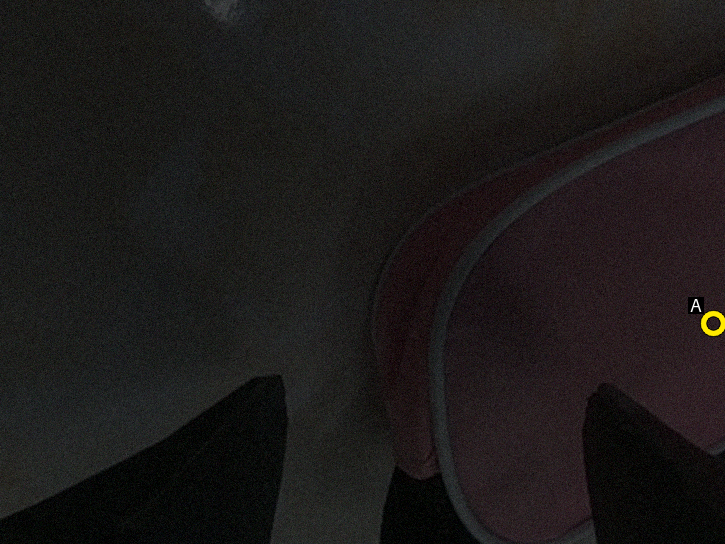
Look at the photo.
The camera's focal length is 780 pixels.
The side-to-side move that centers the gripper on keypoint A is 7 cm right.
